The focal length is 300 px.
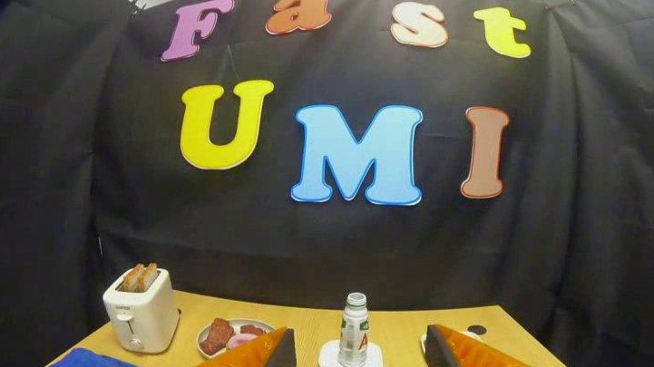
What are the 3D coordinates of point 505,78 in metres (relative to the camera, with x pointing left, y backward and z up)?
(-0.382, -0.537, 0.283)

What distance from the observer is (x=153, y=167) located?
2.093 ft

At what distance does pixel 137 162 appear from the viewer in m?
0.646

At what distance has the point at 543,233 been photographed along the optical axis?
526 millimetres

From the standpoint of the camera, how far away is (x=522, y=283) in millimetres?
532

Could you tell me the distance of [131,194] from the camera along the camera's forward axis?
2.134 feet

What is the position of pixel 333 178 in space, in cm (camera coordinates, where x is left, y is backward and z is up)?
(-1.2, -58.2, 1.3)

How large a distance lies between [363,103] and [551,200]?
477 millimetres

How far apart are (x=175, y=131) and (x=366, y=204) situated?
0.478 metres

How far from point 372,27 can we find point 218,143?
17.46 inches

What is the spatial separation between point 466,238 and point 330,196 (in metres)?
0.297

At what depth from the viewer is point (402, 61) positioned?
1.854ft

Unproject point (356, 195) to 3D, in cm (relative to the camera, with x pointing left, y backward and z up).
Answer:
(-5.6, -57.6, -2.6)

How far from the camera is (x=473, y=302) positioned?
0.548 m

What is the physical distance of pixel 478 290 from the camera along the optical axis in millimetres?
547

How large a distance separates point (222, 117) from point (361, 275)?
488mm

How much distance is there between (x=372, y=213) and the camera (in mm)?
573

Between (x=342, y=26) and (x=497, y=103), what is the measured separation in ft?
1.281
